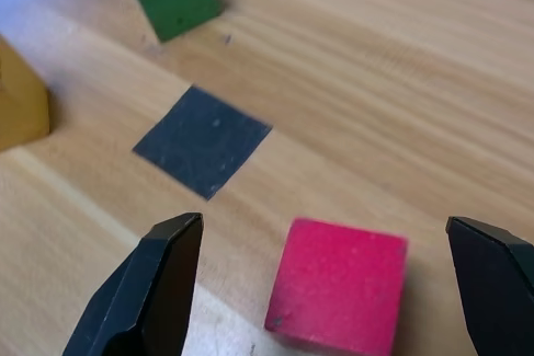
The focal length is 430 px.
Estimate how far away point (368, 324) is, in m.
0.132
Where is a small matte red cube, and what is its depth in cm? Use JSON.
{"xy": [337, 289], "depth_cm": 13.8}
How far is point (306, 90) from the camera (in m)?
0.225
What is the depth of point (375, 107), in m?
0.214
